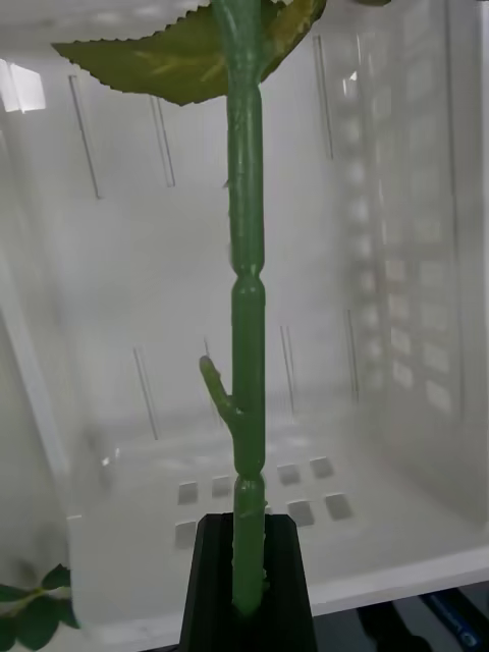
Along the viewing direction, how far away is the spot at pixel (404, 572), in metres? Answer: 0.216
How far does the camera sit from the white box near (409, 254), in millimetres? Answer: 251
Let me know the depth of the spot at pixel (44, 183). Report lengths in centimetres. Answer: 25.7
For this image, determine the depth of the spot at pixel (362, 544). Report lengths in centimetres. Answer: 22.9
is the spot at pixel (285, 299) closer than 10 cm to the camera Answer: Nope.
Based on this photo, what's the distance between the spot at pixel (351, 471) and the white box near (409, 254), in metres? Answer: 0.154
